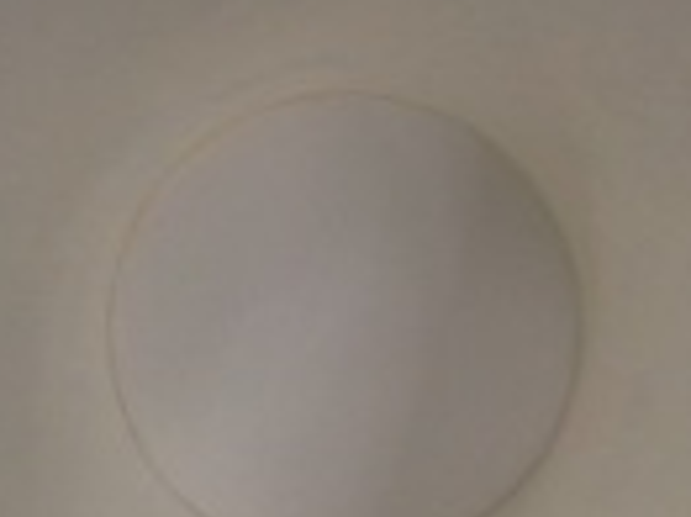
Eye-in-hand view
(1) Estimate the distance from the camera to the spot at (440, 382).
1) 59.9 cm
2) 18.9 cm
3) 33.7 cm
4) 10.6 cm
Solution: 4
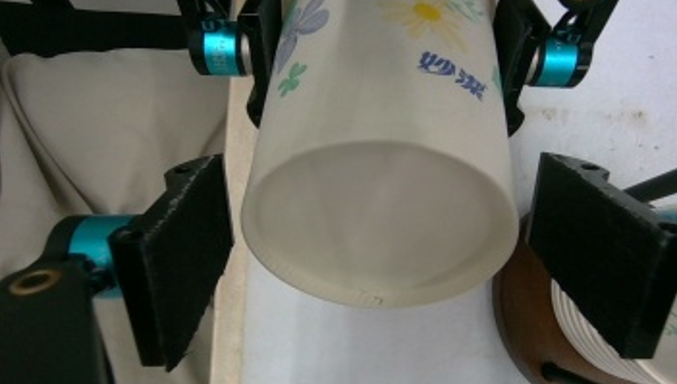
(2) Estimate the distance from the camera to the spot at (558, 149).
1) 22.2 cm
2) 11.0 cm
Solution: 1
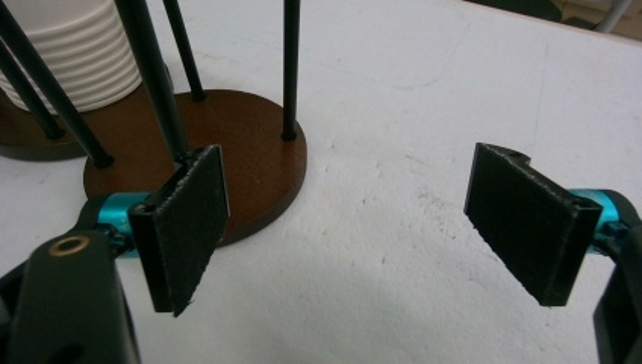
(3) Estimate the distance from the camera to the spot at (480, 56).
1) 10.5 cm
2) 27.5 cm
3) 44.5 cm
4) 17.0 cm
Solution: 2
